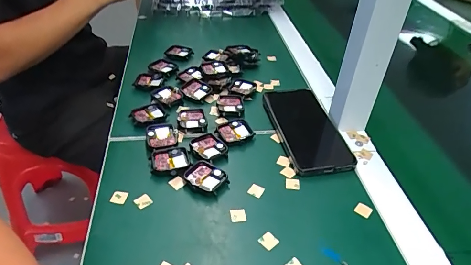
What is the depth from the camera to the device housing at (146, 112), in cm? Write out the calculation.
Opposite edges: (132, 119), (164, 110)
True size across the line of sight ≈ 4.6 cm
Apparent size = √((164 - 132)² + (119 - 110)²) = 33 px
Focal length ≈ 350 px
Distance = focal length · true size / apparent size = 350 · 4.6 / 33 = 48.8 cm
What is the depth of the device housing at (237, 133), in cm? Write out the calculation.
Opposite edges: (220, 138), (249, 126)
True size across the line of sight ≈ 4.1 cm
Apparent size = √((249 - 220)² + (138 - 126)²) = 31 px
Distance = focal length · true size / apparent size = 350 · 4.1 / 31 = 46.3 cm
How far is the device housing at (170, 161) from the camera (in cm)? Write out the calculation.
Opposite edges: (150, 161), (190, 161)
True size across the line of sight ≈ 4.7 cm
Apparent size = 190 - 150 = 40 px
Distance = focal length · true size / apparent size = 350 · 4.7 / 40 = 41.1 cm
